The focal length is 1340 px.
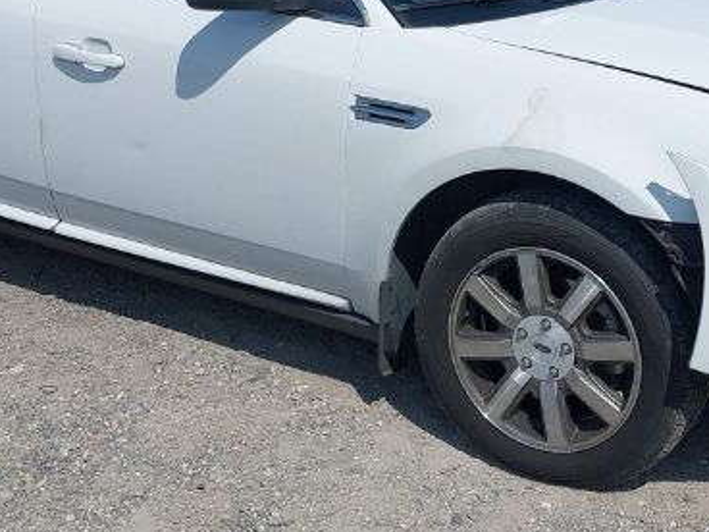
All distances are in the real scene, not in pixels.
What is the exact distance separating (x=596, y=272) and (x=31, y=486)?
160 centimetres

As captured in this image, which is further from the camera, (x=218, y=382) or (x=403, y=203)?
(x=218, y=382)

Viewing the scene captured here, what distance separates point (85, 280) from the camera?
510 centimetres

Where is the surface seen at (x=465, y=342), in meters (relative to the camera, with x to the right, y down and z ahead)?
(0.29, 0.20, 3.56)

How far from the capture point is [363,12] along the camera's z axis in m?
3.61

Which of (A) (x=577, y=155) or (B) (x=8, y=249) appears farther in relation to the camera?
(B) (x=8, y=249)

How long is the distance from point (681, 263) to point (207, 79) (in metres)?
1.48

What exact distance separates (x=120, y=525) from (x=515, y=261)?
1.19 metres

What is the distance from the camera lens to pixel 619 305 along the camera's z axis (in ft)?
10.6

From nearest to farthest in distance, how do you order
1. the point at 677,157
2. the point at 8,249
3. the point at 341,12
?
the point at 677,157 → the point at 341,12 → the point at 8,249

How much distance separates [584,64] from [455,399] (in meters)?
0.97

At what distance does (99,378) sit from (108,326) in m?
0.41

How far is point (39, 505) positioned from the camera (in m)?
3.58

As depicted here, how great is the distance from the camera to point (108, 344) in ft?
14.9

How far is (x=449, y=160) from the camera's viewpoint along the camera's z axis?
134 inches

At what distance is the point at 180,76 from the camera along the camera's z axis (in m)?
3.90

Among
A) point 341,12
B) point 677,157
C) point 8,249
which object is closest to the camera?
point 677,157

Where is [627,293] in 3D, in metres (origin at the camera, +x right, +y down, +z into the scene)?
(0.65, 0.07, 3.20)

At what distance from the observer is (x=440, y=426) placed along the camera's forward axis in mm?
3909

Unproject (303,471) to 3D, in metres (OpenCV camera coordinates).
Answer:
(-0.13, 0.55, 3.70)

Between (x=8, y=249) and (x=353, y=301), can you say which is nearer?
(x=353, y=301)

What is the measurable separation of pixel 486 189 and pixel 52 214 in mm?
1648

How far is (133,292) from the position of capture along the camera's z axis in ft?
16.2
